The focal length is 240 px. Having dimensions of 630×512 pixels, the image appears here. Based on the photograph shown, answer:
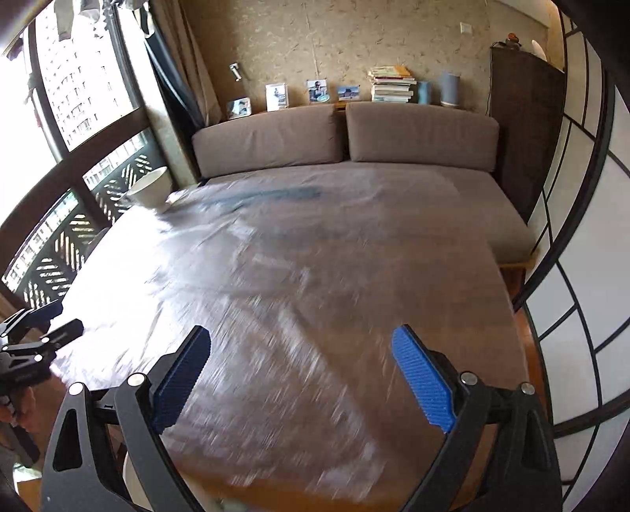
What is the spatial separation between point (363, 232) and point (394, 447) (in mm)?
222

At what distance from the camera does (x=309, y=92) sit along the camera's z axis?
1.238 meters

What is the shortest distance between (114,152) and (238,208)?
1.410 meters

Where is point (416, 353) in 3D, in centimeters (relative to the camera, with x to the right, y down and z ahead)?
(4.5, 3.5, 8.5)

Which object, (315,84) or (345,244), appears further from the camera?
(315,84)

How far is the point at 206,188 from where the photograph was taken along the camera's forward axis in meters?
0.429

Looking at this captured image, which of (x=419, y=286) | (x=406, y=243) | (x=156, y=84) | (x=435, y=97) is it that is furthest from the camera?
(x=435, y=97)

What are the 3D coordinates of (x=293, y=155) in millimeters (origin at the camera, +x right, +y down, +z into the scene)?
(-55, -643, 1318)

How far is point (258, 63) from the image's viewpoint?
114.6 cm

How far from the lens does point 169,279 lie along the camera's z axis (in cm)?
28.0

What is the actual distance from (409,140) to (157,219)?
4.158 ft

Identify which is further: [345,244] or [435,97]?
[435,97]

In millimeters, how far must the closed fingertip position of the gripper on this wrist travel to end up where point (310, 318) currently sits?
84

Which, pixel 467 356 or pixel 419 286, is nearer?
pixel 467 356

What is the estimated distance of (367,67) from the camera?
1.083 metres

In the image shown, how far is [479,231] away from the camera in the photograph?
9.56 inches

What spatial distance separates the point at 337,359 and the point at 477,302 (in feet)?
0.473

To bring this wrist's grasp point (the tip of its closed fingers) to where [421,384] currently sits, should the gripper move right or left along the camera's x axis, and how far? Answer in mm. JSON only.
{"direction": "right", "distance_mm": 44}

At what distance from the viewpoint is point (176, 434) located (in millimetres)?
152

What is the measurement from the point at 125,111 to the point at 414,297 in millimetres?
1767

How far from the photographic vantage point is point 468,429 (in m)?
0.044

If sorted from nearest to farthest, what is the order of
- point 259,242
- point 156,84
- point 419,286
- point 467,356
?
point 467,356, point 419,286, point 259,242, point 156,84

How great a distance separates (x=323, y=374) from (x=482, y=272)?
19.1 cm

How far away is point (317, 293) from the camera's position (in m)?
0.229

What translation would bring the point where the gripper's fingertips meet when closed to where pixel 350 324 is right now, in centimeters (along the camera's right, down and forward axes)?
(3.9, 1.4, 7.2)

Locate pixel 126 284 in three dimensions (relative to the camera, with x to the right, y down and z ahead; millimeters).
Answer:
(-262, 28, 290)

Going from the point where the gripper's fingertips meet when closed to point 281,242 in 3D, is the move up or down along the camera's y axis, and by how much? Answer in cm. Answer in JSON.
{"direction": "up", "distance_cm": 6.4}
